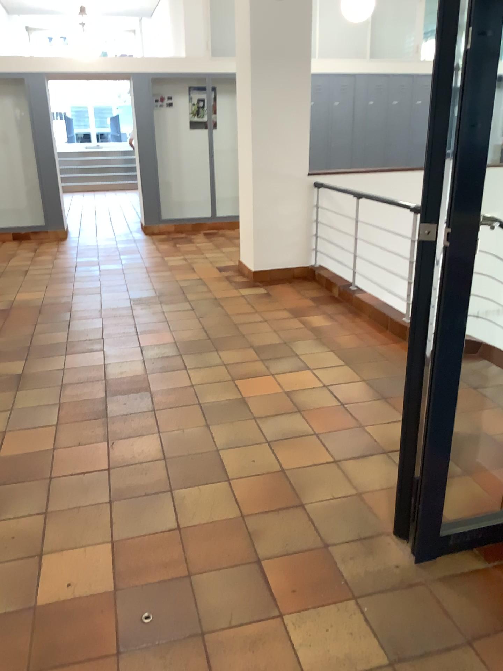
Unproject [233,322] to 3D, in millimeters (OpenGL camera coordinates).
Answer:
(-137, 46, -4422)

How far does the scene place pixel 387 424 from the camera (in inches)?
114

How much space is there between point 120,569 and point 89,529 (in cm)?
27

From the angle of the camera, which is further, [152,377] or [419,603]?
[152,377]

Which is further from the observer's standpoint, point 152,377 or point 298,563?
point 152,377

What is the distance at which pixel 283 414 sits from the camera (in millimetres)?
3010

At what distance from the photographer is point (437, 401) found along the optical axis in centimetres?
179

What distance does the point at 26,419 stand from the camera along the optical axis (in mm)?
3002

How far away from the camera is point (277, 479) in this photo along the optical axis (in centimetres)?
244

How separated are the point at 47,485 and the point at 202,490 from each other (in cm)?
69

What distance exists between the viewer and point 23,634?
5.60ft

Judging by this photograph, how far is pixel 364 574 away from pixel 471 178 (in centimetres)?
134

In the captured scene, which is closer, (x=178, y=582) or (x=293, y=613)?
(x=293, y=613)

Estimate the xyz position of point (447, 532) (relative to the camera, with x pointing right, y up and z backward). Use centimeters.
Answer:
(72, -74, -202)

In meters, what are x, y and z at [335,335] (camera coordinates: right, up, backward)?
(0.63, -0.05, -4.11)

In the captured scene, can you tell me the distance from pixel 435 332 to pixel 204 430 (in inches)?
58.6

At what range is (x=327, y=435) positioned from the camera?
279cm

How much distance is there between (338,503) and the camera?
7.47ft

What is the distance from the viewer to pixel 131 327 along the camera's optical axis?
436 centimetres

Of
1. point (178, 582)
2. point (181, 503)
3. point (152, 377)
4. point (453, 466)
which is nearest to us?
point (178, 582)

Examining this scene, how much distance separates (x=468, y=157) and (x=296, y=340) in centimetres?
259

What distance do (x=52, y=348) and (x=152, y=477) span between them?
187cm

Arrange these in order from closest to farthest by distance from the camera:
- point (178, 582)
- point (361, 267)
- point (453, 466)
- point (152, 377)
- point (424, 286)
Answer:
1. point (424, 286)
2. point (178, 582)
3. point (453, 466)
4. point (152, 377)
5. point (361, 267)
